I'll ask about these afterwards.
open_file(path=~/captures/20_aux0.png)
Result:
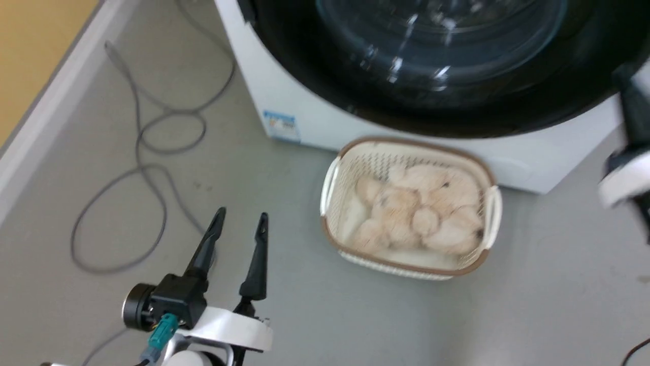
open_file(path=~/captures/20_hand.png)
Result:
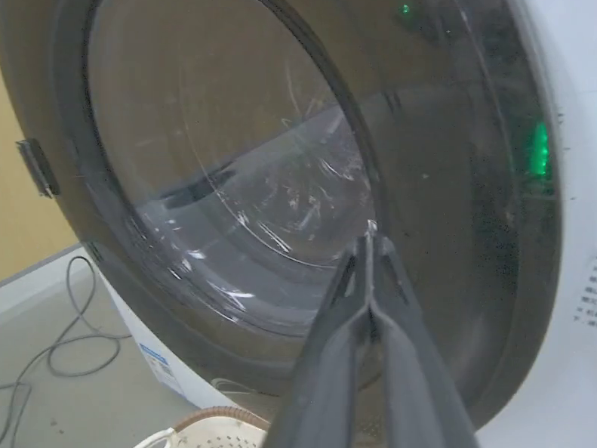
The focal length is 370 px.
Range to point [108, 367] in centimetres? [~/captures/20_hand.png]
Point [108, 367] sits 81.2 cm from the camera.

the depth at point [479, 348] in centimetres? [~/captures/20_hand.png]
The camera is separated from point [479, 348] by 19.0 cm.

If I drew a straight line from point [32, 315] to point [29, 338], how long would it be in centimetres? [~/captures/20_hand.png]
The distance from point [32, 315] to point [29, 338] is 9.3 cm.

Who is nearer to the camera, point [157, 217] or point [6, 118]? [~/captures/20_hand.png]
The nearer to the camera, of point [157, 217] and point [6, 118], is point [157, 217].

